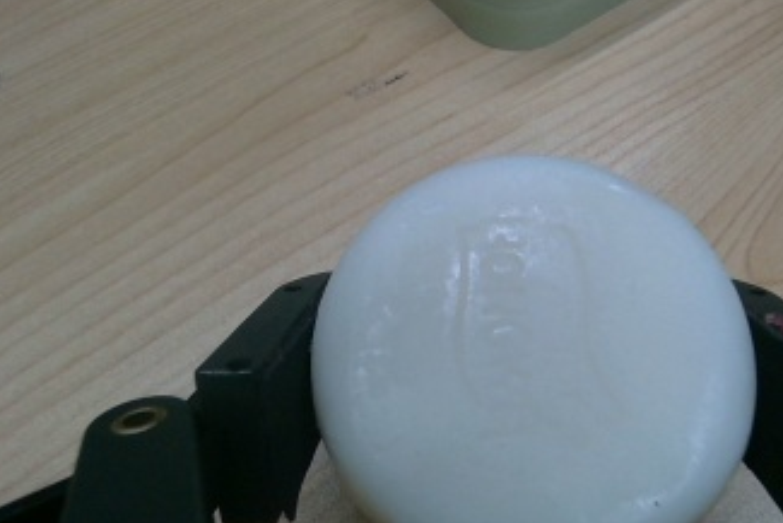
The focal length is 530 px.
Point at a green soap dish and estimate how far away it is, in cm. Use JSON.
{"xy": [516, 18], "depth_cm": 14.7}
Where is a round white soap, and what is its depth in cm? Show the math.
Position in the image: (533, 369)
Edges: (314, 361), (752, 361)
Span in the image = 752 - 314 = 438 px
Real span ≈ 6.1 cm
Distance = focal length · real span / span in the image = 530 · 6.1 / 438 = 7.4 cm
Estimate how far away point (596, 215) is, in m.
0.076
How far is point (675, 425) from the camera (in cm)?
6.6
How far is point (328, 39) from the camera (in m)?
0.164
